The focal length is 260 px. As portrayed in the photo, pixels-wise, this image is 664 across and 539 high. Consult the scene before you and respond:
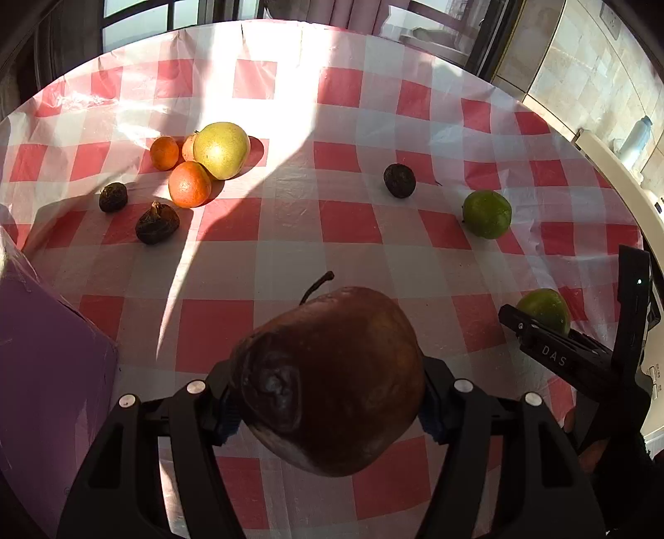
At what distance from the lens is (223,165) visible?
205 millimetres

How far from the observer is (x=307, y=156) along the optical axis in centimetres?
27.1

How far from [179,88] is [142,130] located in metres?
0.068

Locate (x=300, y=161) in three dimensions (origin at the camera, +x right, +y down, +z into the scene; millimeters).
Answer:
(-34, -125, 267)

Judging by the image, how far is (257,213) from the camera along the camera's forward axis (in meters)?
0.217

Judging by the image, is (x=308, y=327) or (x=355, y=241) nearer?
(x=308, y=327)

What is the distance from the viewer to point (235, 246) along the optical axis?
19.4 centimetres

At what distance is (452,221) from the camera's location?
249 mm

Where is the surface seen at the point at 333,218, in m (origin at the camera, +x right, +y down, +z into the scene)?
(0.002, -0.049, 0.225)

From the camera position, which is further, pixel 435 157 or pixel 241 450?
pixel 435 157

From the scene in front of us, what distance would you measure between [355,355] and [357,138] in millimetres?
278

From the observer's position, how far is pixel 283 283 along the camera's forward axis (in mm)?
181

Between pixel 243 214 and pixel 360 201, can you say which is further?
pixel 360 201

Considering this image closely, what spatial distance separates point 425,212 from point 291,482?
260 millimetres

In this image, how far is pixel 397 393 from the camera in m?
0.067

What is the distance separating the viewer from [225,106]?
225 millimetres

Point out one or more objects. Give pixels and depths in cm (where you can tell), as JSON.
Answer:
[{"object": "yellow pear", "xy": [222, 150], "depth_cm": 19.6}, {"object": "purple box", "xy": [50, 365]}, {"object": "checked tablecloth", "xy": [291, 232], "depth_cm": 20.9}, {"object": "dark wrinkled fruit", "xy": [399, 180], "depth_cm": 23.4}, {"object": "brown pear", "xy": [332, 382], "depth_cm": 6.3}, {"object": "bottle", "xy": [635, 139]}]

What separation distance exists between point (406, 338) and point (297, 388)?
0.038m
